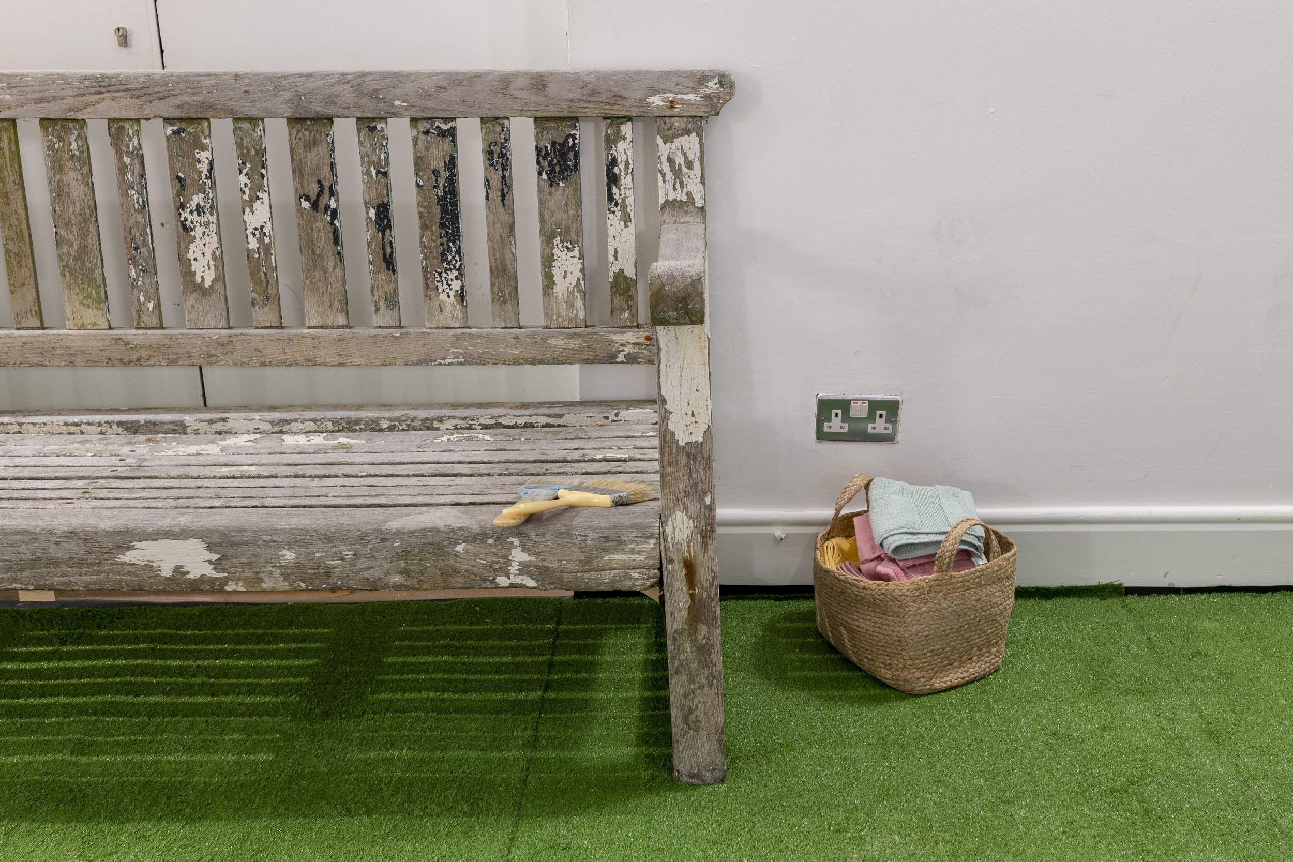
(1) Camera-to-pixel (x=885, y=368) range, in metres? Number only.
Solution: 2.00
(2) Need depth of the woven jute basket from the camera. In metres, please. Number only.
Solution: 1.74
(3) Is pixel (x=201, y=558) nearer the camera than the pink folded towel at (x=888, y=563) is?
Solution: yes
(4) Verify: the mint green folded towel at (x=919, y=518) has smaller depth from the camera than pixel (x=9, y=381).
Solution: yes
(5) Quick one: depth of the bench back slat at (x=257, y=221), in metres? Number only.
Solution: 1.82
(6) Estimate depth: pixel (x=942, y=121). In metres, please. Number only.
Solution: 1.87
(7) Taking depth into account, what's the distance between the mint green folded towel at (x=919, y=518) and the woven jute basket at (x=919, y=611), in metres? Number only.
Solution: 0.16
(8) how far is it the bench back slat at (x=257, y=221) to the pink folded towel at (x=888, y=563)
In metres, please. Number only.
Solution: 1.09
